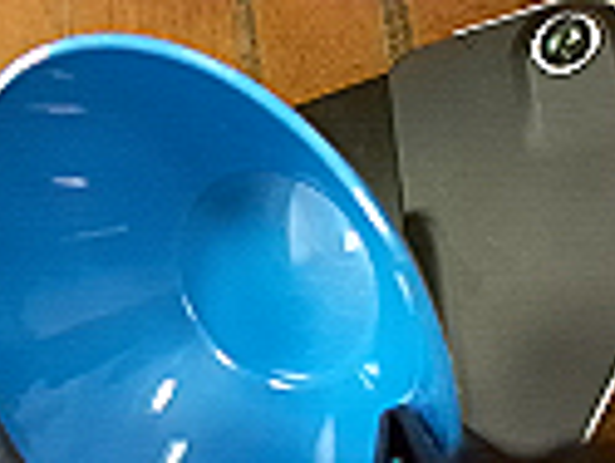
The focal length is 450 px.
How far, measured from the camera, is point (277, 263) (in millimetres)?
165

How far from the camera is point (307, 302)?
0.161 m

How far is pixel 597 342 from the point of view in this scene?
0.339 metres

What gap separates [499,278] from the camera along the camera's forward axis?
0.394 metres

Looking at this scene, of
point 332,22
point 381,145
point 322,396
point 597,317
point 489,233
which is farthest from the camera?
point 332,22

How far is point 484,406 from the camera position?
15.16 inches

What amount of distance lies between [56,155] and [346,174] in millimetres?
99

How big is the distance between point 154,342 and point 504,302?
0.318 m

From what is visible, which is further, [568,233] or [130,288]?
[568,233]

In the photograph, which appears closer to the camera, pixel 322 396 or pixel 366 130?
pixel 322 396

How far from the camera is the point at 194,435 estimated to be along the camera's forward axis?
0.559ft

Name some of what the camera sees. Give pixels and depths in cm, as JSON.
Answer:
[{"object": "glossy blue bowl", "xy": [184, 258], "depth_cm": 18.0}]

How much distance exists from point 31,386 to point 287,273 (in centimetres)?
9.6

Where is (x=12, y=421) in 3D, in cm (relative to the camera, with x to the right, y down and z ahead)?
(-9.9, 6.4, 16.0)

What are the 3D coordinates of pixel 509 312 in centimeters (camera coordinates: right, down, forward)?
(18.1, 7.3, 38.4)

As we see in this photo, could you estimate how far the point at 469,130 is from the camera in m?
0.431

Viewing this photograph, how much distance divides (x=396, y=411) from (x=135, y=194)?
11.5 centimetres

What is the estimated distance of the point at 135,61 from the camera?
0.114 m
